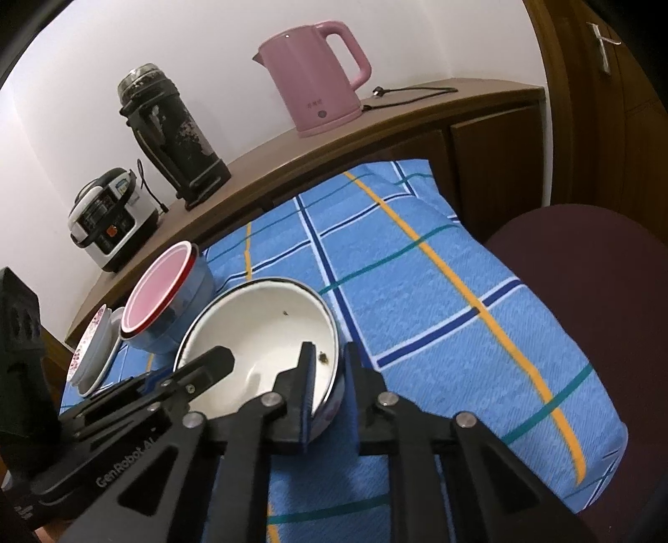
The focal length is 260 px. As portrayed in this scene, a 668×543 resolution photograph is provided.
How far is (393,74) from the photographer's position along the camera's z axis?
1.890 ft

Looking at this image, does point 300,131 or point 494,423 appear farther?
point 300,131

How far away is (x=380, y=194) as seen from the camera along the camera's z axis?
10.47 inches

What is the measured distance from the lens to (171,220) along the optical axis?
480 mm

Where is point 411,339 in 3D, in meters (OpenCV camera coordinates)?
(0.051, 0.032, 0.146)

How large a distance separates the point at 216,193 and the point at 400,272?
0.393 m

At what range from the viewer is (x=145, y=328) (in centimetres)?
17.3

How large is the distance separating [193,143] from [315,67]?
26.8 centimetres

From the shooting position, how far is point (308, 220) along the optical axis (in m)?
0.289

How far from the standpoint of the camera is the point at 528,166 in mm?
428

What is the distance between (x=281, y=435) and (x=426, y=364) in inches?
3.73

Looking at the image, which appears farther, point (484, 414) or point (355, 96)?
point (355, 96)

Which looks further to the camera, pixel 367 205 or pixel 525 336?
pixel 367 205

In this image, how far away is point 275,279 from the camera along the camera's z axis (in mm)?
156

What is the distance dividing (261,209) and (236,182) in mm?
86

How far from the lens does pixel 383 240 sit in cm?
21.7

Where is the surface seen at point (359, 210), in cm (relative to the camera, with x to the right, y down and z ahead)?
(3.6, -8.0, 26.3)
